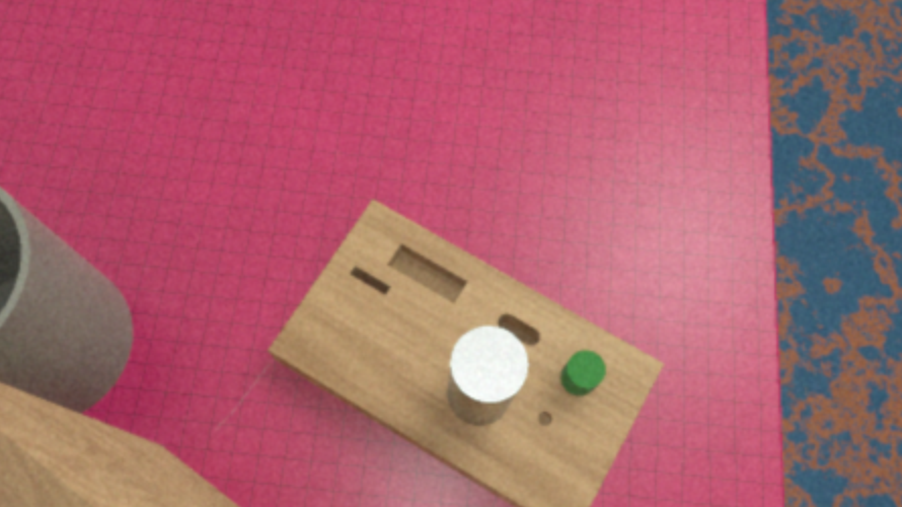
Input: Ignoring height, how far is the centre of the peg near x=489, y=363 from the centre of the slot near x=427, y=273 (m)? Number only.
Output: 0.062
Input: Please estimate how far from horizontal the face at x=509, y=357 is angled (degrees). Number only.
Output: 0
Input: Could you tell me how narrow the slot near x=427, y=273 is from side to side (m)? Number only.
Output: 0.013
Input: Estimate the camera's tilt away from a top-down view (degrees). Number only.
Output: 21
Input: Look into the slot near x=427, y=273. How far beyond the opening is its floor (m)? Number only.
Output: 0.011
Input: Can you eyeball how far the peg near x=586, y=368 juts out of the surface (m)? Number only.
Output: 0.019
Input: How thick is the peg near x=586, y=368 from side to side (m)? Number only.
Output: 0.017
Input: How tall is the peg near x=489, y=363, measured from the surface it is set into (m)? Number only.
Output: 0.060
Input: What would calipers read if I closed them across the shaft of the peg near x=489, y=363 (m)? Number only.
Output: 0.029
